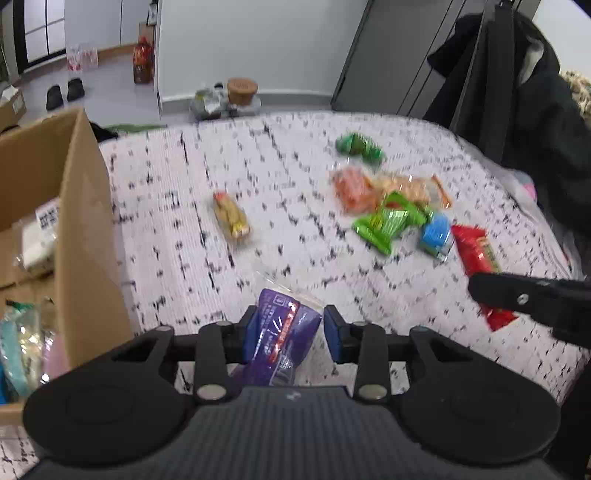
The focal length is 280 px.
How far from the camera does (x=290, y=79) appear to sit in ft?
3.987

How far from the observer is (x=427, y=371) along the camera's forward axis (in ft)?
0.212

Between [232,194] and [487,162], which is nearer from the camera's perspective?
[232,194]

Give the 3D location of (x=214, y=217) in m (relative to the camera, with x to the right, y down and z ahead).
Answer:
(-0.070, -0.026, 0.236)

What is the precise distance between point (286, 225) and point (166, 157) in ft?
0.490

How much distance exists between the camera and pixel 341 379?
17.5 centimetres

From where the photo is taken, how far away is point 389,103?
1.078 metres

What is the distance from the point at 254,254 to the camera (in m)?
0.223

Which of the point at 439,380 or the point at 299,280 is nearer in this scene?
the point at 439,380

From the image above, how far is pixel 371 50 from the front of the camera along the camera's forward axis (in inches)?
41.14

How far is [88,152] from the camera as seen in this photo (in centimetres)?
14.8

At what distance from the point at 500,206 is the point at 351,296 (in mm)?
318

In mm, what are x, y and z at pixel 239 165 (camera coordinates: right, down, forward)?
(-56, -85, 276)

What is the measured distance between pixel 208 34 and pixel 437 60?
0.919 m

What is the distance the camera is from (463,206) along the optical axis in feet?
0.978

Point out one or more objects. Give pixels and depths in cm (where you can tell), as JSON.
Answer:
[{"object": "white bag", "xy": [41, 236]}, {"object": "purple packet", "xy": [283, 334], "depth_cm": 13.4}, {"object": "cardboard box", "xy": [87, 236], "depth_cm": 12.1}]

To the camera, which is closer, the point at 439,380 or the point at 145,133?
the point at 439,380

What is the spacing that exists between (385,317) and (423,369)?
14.9 cm
